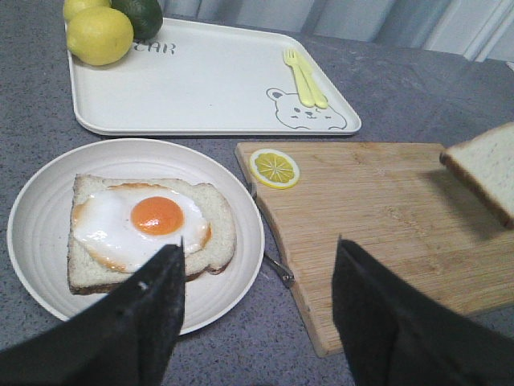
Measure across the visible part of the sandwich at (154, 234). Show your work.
True size: about 13.2 cm
Endpoints: (69, 234), (235, 234)
Size in the image = 235 - 69 = 166 px
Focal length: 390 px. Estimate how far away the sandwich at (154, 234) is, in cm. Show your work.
Distance from the camera = focal length * true size / size in the image = 390 * 13.2 / 166 = 31.0 cm
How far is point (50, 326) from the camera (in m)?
0.270
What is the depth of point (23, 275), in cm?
26.1
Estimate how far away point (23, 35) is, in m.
0.491
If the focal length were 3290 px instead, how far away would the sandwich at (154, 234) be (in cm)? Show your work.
Distance from the camera = focal length * true size / size in the image = 3290 * 13.2 / 166 = 261.6 cm
